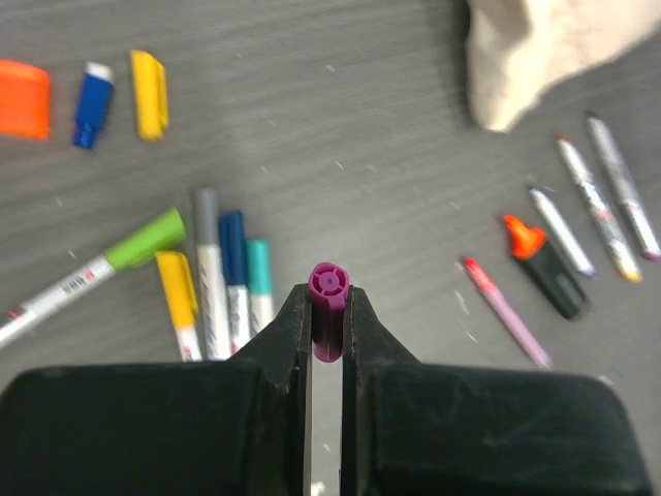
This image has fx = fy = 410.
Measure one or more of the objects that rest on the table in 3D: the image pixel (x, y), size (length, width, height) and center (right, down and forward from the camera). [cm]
orange plastic cap: [526, 241]; [3.1, 2.3, 1.6]; [13.4, -1.1, 28.2] cm
black orange marker: [531, 248]; [9.5, 2.6, 1.6]; [15.1, 1.4, 28.9] cm

